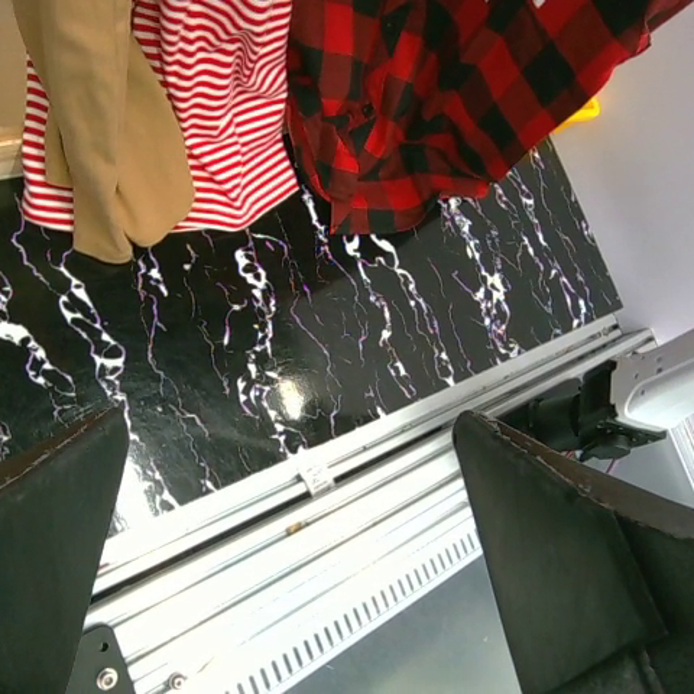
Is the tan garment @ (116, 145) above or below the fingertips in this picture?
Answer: Above.
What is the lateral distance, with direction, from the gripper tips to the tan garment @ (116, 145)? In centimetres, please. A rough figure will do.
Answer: 14 cm to the left.
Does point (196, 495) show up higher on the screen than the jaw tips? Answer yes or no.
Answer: No.
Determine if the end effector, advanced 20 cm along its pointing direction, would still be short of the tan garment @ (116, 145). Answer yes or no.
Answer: Yes.
